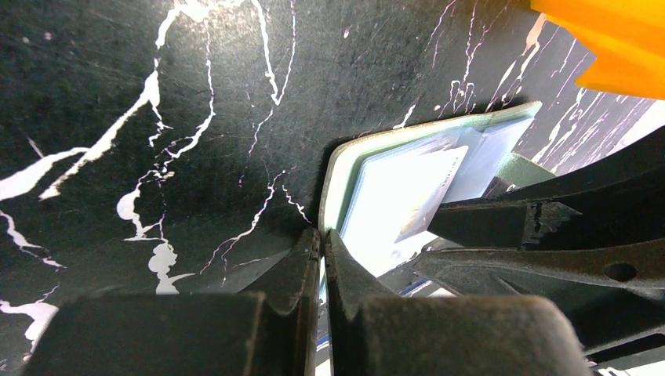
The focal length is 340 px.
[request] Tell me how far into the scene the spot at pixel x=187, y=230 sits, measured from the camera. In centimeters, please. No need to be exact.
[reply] The spot at pixel x=187, y=230 sits about 10 centimeters away.
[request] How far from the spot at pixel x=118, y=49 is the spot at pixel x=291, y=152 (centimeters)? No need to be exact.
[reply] Around 6 centimeters.
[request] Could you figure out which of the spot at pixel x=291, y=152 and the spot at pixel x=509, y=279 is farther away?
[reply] The spot at pixel x=509, y=279 is farther.
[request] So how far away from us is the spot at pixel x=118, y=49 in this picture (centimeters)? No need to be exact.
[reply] I'd estimate 6 centimeters.
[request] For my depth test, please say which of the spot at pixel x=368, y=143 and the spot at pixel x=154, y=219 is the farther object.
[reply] The spot at pixel x=368, y=143 is further.
